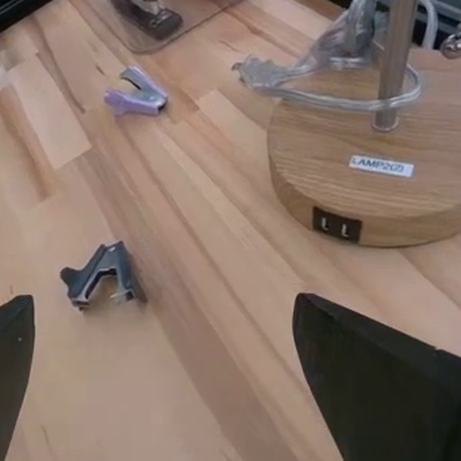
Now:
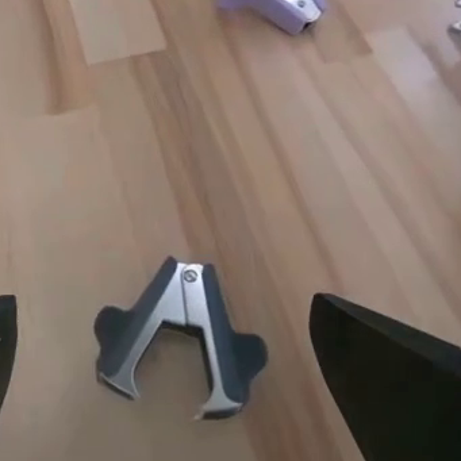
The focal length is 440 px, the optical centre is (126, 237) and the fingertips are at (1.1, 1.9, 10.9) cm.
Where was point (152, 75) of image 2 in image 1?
[86, 164]
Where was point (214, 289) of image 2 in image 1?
[122, 249]
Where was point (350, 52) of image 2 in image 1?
[188, 112]
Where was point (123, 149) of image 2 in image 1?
[78, 205]
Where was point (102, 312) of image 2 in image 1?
[63, 270]
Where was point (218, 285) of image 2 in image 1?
[125, 248]
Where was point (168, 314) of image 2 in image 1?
[101, 267]
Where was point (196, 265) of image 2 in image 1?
[113, 243]
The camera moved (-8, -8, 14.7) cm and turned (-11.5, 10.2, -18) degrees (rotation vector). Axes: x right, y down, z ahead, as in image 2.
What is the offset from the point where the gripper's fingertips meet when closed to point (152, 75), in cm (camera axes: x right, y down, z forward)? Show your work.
Match in image 1: (86, 164)
Lens distortion: small
Corrected for the turn = (86, 164) rotated by (11.5, -10.2, 18) degrees = (43, 44)
Parallax in x = 43 - 152 = -109 px
Pixels from centre = 43 - 126 = -83 px
Depth = (focal length * move right - pixels from centre * move ahead) / parallax = (440 * (-8) - (-83) * 14.7) / (-109) = (-3520 - (-1220.1)) / (-109) = -2299.9 / (-109) = 21.1 cm
Right of the camera = (x - centre x) * depth / focal length = (152 - 126) * 21.1 / 440 = 1.2 cm
Down from the camera = (y - centre y) * depth / focal length = (75 - 237) * 21.1 / 440 = -7.8 cm
Offset = (right, down, depth) - fingertips = (1.2, -7.8, 21.1) - (1.1, 1.9, 10.9) = (0.1, -9.7, 10.2) cm
Would the fingertips close on that exact spot? no
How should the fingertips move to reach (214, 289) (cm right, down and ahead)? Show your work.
Match in image 1: (122, 249)
Lens distortion: small
Corrected for the turn = (122, 249) rotated by (11.5, -10.2, 18) degrees = (54, 146)
Parallax in x = 54 - 214 = -160 px
Pixels from centre = 54 - 126 = -72 px
Depth = (focal length * move right - pixels from centre * move ahead) / parallax = (440 * (-8) - (-72) * 14.7) / (-160) = (-3520 - (-1058.4)) / (-160) = -2461.6 / (-160) = 15.4 cm
Right of the camera = (x - centre x) * depth / focal length = (214 - 126) * 15.4 / 440 = 3.1 cm
Down from the camera = (y - centre y) * depth / focal length = (289 - 237) * 15.4 / 440 = 1.8 cm
Offset = (right, down, depth) - fingertips = (3.1, 1.8, 15.4) - (1.1, 1.9, 10.9) = (2.0, -0.1, 4.5) cm
Would the fingertips close on that exact spot? no
